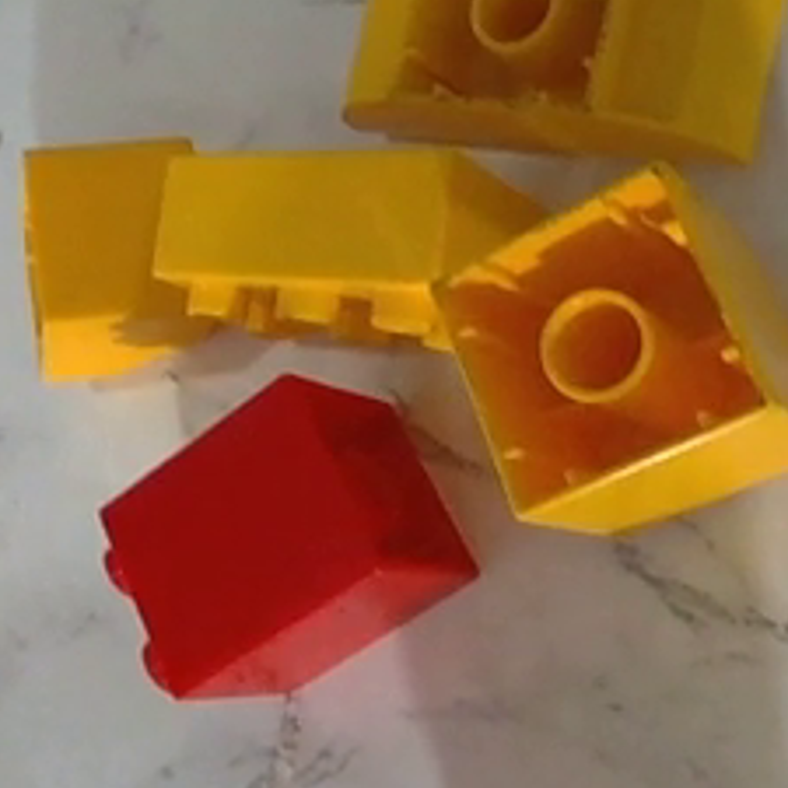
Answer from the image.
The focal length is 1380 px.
Is the red lego at pixel column 285, row 537 narrow enough for a parallel gripper with a 4 in stroke? Yes or no?
Answer: Yes.
In the camera view, which way is the red lego at pixel column 285, row 537 from the yellow brick at pixel column 590, row 22: left or right?
Answer: left
In this photo, would you say the yellow brick at pixel column 590, row 22 is down or up from the red lego at pixel column 285, row 537?
Answer: up
